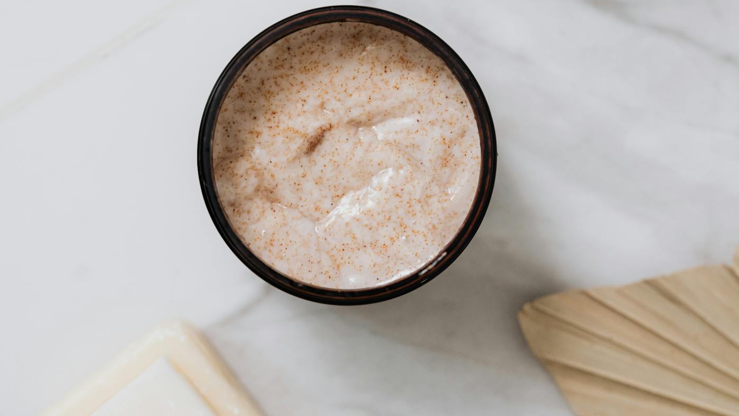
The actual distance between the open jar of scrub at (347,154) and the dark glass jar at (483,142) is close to 3.3 cm.
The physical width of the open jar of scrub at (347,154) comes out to 7.2 cm.
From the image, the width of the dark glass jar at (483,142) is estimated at 7.1 cm.
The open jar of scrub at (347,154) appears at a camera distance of 24.3 cm.
